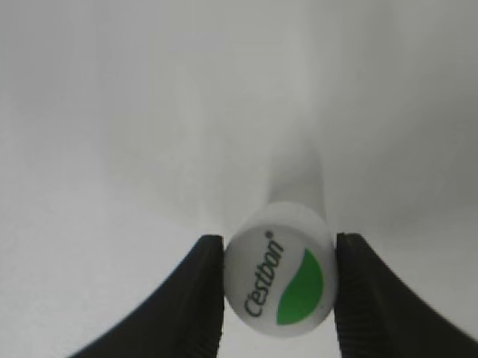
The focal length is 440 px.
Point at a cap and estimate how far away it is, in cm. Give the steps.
Location: (281, 278)
Edge pixels: (280, 202), (280, 336)
Size in the image = 336 - 202 = 134 px
Physical size ≈ 3.5 cm
Depth = focal length × physical size / size in the image = 440 × 3.5 / 134 = 11.5 cm
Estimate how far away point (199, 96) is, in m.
0.130
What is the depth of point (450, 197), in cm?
12.8
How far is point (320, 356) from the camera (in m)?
0.141
